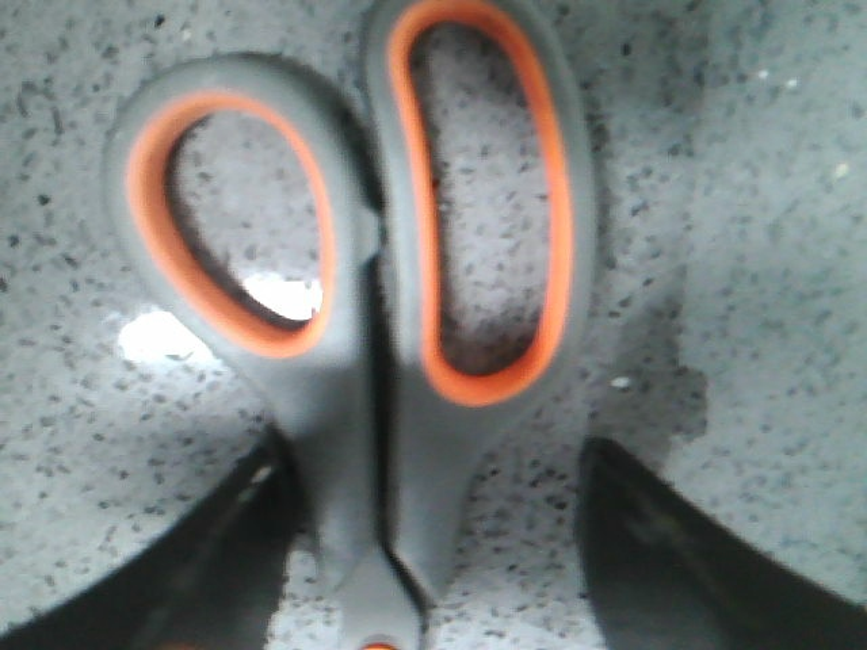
Getting the TCP in line with the scissors takes 0.8 cm to the left and 0.4 cm up.
